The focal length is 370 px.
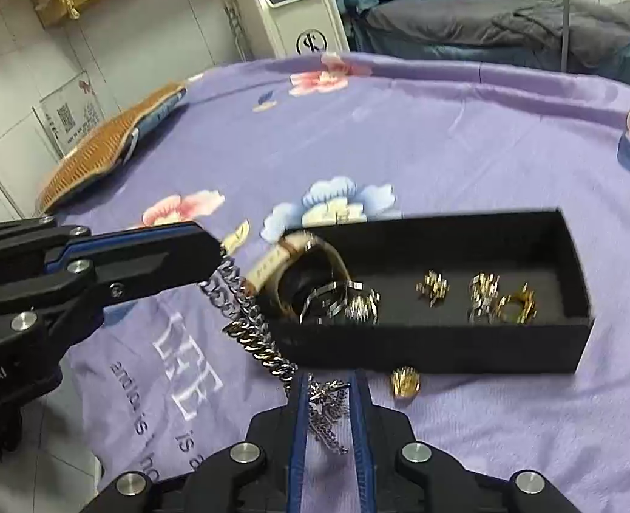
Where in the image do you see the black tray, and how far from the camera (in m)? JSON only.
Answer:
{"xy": [437, 357], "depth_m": 0.180}

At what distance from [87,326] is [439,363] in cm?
16.4

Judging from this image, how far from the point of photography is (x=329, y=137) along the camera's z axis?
473 millimetres

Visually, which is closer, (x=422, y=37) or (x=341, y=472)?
(x=341, y=472)

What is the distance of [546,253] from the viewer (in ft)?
0.708

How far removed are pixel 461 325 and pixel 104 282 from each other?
0.479ft

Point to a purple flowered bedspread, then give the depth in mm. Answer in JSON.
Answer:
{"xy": [540, 135], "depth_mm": 338}

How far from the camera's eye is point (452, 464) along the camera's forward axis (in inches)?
2.74

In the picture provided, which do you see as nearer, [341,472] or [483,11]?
[341,472]

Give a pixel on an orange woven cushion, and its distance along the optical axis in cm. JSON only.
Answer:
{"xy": [109, 159], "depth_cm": 52.9}

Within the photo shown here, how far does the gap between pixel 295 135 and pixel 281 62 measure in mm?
366

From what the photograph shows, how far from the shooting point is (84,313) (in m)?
0.089

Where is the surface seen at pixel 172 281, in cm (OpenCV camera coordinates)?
(-4.7, 0.8, 11.7)

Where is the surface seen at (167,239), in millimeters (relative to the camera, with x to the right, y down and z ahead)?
(-47, -6, 114)

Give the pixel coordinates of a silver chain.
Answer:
(255, 335)

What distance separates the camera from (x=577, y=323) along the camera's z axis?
136 millimetres

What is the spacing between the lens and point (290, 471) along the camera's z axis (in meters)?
0.073

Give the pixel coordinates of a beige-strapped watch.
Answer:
[303,262]

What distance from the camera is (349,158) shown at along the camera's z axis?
418 mm

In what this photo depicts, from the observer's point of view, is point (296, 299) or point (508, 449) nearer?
point (508, 449)

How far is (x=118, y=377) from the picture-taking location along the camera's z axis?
0.271 m

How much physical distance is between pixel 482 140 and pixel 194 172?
1.258 feet
